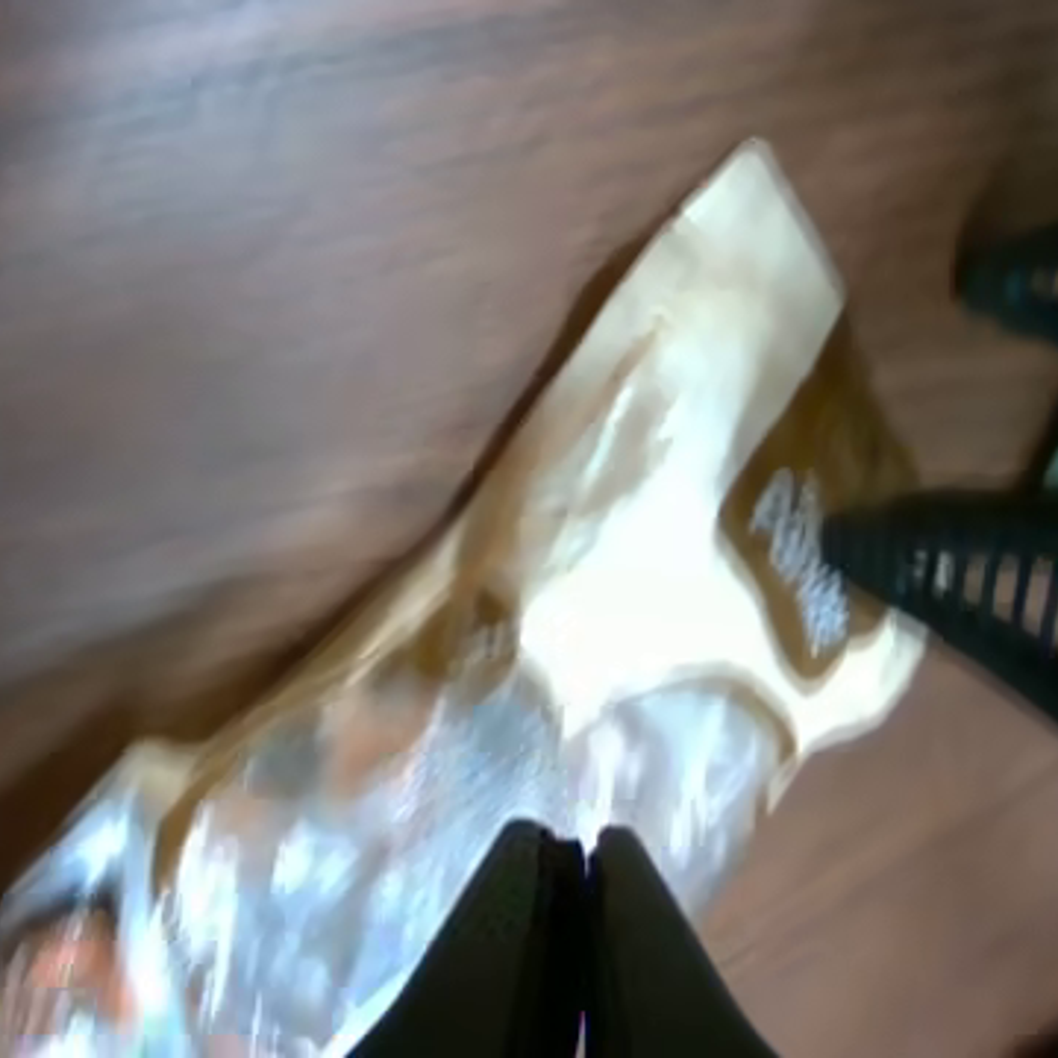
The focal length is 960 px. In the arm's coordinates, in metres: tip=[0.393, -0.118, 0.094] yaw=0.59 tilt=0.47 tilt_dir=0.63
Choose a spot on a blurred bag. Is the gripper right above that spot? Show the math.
Blurred bag: at (598, 648)
Spot straight below the gripper: (315, 501)
Gap right in the picture ≈ 0.057 m
Gap up in the picture ≈ -0.044 m
Picture right, in the arm's axes = (cos(yaw), sin(yaw)) = (cos(0.59), sin(0.59)) = (0.831, 0.556)
Picture up, in the arm's axes = (-sin(yaw), cos(yaw)) = (-0.556, 0.831)
Move = gap right × picture right + gap up × picture up = 0.057 × (0.831, 0.556) + (-0.044) × (-0.556, 0.831) = (0.072, -0.005) m
Goal = tip + move = (0.393, -0.118) + (0.072, -0.005) = (0.465, -0.123) m
Distance to move = √(0.072² + (-0.005)²) = 0.072 m
Lined up (within 0.02 m)? 0.072 ≥ 0.02, so no
